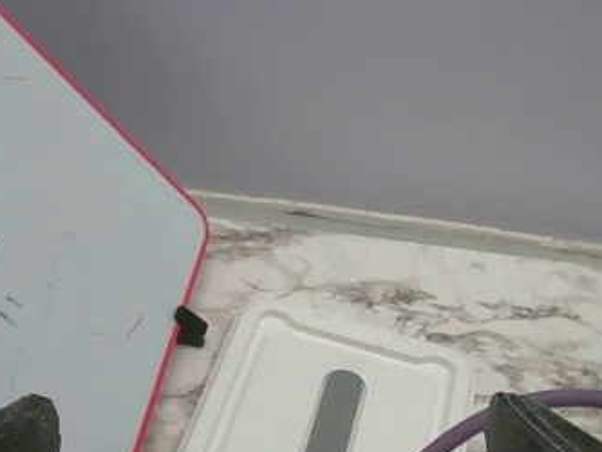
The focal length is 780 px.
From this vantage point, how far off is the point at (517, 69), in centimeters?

69.9 centimeters

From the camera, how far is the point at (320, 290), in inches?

28.9 inches

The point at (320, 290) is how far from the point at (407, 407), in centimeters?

15.2 centimeters

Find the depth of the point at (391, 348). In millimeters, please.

679 millimeters

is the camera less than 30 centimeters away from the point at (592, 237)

nope

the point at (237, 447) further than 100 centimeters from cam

nope

